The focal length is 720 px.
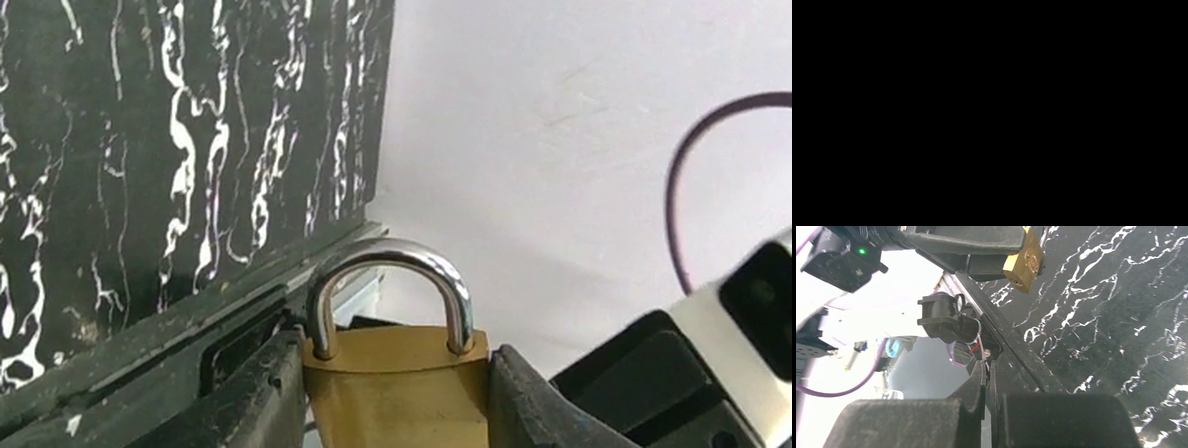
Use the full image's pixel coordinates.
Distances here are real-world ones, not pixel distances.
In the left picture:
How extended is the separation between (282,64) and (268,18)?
0.039 m

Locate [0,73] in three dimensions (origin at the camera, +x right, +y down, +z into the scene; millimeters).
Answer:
(-161, -61, 295)

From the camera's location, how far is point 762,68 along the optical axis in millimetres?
673

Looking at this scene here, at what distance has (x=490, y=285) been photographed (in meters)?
0.815

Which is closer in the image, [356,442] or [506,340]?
[356,442]

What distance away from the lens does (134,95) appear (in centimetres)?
37.9

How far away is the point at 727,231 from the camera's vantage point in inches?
28.20

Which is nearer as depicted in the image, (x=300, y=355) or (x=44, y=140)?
(x=300, y=355)

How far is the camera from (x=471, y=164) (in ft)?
2.580

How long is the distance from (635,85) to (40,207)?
572 millimetres

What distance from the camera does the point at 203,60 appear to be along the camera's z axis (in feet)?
1.420

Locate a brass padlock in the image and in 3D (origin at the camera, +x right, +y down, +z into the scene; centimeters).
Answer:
(397, 395), at (0.0, 3.3, 13.7)

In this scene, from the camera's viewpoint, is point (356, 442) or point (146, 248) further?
point (146, 248)

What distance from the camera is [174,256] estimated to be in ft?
1.440

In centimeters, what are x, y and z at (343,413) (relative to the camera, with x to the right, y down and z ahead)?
(-1.0, 3.8, 14.1)

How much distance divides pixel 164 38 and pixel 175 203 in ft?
0.313

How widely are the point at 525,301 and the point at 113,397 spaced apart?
1.656ft

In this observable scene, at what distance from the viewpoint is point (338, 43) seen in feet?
2.066
